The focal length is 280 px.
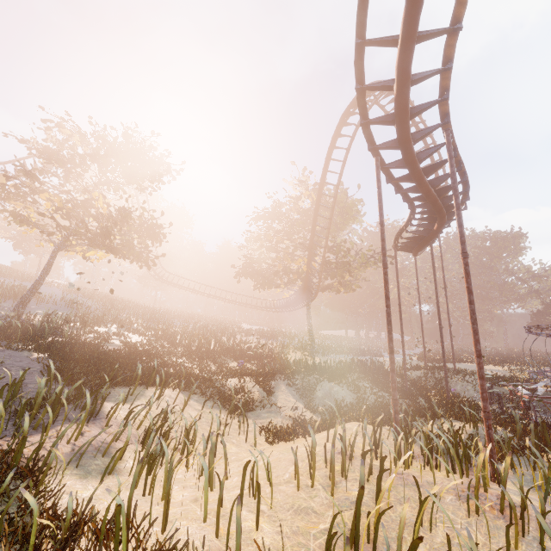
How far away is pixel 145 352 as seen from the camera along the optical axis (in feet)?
53.6

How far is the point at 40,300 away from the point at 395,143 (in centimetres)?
3251

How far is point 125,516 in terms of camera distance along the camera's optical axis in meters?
3.53

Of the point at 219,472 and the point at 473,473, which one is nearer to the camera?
the point at 219,472

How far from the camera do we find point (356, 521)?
12.3 feet

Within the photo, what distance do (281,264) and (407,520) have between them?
24.8 metres

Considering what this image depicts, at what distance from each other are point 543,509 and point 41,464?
27.7ft

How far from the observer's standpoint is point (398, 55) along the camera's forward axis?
20.6 feet

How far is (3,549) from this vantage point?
3.34 metres

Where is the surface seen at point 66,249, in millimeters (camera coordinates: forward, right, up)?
(22375, -16956, 2133)

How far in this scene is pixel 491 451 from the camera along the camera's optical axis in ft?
21.2

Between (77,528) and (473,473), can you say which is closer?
(77,528)

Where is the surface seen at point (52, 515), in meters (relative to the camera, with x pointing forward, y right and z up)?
(3.91, -3.17, -3.41)

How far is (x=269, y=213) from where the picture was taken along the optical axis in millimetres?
30953

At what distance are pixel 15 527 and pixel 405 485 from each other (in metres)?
6.53

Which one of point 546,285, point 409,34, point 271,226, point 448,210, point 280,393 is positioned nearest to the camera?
point 409,34

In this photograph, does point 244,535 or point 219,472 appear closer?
point 244,535

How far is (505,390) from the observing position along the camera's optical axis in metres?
17.2

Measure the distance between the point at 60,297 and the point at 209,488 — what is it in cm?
3495

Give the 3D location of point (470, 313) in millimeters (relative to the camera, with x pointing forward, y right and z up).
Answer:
(7176, 5079, -998)

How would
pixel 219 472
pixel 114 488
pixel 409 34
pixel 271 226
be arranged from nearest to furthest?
pixel 114 488 → pixel 409 34 → pixel 219 472 → pixel 271 226

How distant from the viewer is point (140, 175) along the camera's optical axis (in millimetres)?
20875

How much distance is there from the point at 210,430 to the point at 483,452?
7.24 m
